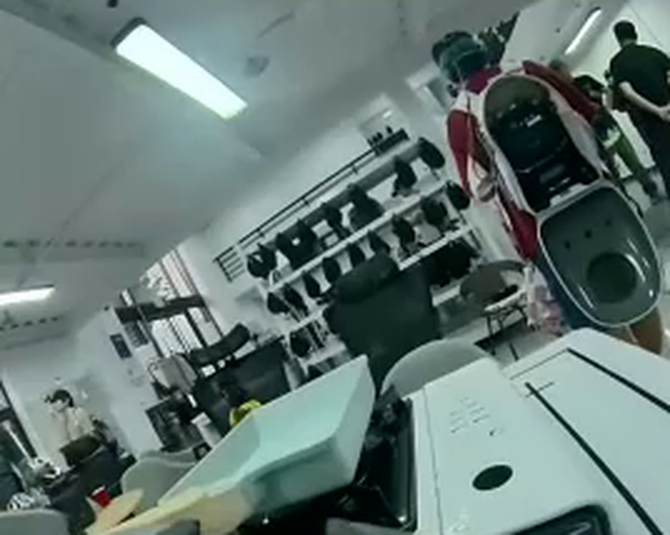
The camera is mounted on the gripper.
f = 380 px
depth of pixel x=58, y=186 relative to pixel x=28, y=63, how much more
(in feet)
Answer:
Approx. 2.9 feet.
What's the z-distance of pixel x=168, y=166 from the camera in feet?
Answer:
Approx. 10.3 feet.
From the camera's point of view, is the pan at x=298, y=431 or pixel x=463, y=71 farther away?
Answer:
Pixel x=463, y=71.
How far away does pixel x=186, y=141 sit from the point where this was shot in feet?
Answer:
Approx. 9.9 feet.
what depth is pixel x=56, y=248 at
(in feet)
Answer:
Approx. 9.7 feet.
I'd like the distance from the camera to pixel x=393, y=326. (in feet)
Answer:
Approx. 5.8 feet.
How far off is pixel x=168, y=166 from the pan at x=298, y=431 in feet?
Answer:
Approx. 10.8 feet.
